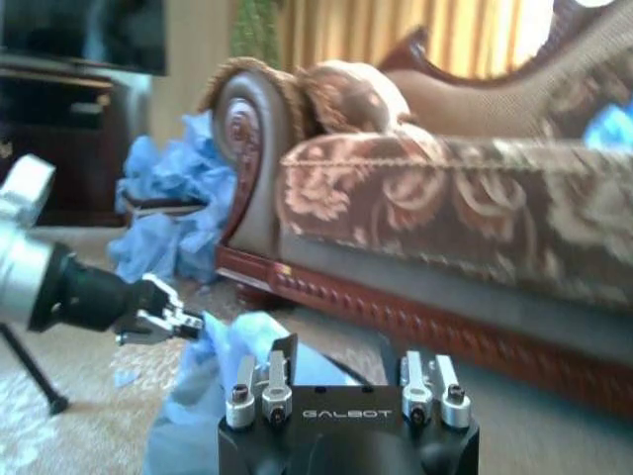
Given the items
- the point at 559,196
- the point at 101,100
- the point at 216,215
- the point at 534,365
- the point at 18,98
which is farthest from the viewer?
the point at 101,100

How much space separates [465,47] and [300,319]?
5.810 ft

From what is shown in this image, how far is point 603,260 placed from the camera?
0.574 m

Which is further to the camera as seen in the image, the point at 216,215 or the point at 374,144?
the point at 216,215

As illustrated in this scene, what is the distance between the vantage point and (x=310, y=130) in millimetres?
998

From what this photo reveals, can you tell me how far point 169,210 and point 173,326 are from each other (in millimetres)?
1164

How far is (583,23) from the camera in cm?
135.0

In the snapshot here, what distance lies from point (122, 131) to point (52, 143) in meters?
0.350

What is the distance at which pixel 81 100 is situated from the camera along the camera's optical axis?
1807 mm

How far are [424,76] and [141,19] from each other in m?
1.652

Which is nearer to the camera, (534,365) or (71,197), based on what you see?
(534,365)

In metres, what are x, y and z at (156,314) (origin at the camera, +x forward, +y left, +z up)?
(0.367, 0.186, -0.060)

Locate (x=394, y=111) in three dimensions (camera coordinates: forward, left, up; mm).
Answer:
(1292, -300, 401)

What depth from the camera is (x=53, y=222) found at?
1766 mm

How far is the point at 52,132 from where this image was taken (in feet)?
5.698

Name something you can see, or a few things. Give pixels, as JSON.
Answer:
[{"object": "bag", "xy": [223, 391]}]

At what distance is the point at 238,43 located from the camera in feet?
8.015

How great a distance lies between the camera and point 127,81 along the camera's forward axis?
200.7 centimetres
